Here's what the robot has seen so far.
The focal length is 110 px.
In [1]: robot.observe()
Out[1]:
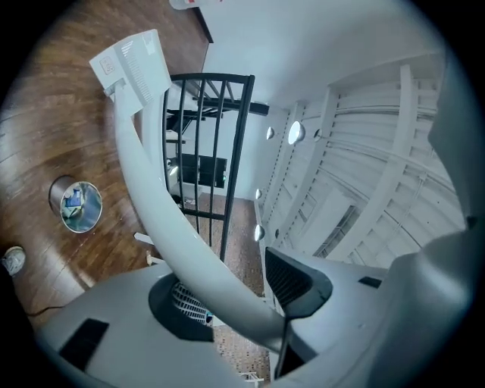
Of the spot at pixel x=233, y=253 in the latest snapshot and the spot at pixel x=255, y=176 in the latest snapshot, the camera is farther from the spot at pixel x=255, y=176 in the latest snapshot.
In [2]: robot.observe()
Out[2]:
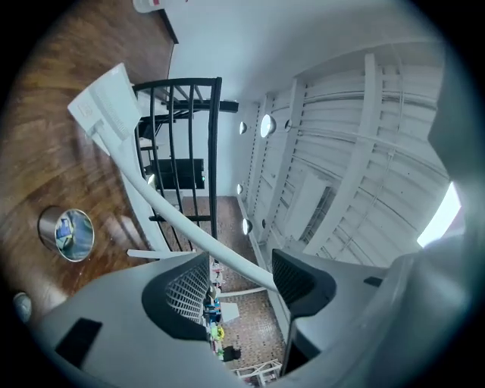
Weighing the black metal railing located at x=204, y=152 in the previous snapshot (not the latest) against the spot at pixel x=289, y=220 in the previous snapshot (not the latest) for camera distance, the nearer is the spot at pixel x=289, y=220 in the previous snapshot (not the latest).
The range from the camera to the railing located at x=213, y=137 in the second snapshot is 3.1 feet.
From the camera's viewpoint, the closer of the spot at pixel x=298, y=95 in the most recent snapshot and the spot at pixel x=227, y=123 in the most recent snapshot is the spot at pixel x=298, y=95 in the most recent snapshot.
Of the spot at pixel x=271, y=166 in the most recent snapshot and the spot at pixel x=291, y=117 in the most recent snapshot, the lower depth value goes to the spot at pixel x=291, y=117 in the most recent snapshot.
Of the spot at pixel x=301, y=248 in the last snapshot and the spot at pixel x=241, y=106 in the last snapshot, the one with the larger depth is the spot at pixel x=241, y=106 in the last snapshot.
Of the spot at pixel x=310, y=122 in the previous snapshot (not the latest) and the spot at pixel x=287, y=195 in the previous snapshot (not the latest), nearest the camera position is the spot at pixel x=310, y=122 in the previous snapshot (not the latest).
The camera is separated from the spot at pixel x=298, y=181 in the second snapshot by 7.7 feet.
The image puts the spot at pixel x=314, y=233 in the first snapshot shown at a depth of 6.6 feet.
